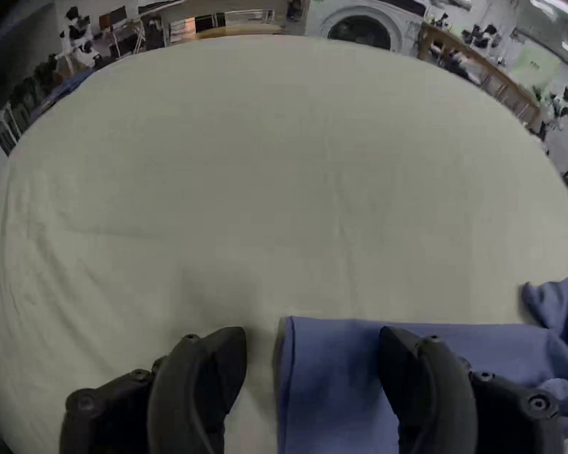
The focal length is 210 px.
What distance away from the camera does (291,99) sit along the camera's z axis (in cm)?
23.5

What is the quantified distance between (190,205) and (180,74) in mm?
259

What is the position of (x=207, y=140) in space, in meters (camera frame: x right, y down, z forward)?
(-0.086, -0.095, 0.208)

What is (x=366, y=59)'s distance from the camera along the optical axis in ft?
1.105

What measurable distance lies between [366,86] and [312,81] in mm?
88

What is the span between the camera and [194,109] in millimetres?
226

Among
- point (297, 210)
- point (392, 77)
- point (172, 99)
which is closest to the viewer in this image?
point (297, 210)

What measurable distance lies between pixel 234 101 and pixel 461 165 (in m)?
0.325

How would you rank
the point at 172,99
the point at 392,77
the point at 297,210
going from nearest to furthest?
the point at 297,210 → the point at 172,99 → the point at 392,77

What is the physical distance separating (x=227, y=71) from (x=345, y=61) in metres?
0.222

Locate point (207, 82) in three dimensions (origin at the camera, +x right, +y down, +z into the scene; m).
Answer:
(-0.120, -0.214, 0.250)

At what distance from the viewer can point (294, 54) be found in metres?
0.305

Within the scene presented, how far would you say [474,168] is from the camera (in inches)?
8.51

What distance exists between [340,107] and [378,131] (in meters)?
0.059

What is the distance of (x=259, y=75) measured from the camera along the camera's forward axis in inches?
10.20

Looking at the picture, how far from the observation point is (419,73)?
34.6 cm

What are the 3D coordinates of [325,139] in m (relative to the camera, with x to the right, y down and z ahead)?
(0.043, -0.096, 0.211)

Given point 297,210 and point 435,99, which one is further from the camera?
point 435,99

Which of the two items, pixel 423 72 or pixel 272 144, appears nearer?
pixel 272 144

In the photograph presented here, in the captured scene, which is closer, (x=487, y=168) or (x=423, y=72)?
(x=487, y=168)

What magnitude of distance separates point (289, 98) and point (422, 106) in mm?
233

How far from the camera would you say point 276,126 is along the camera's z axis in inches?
8.49

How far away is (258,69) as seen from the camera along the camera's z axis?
268 millimetres
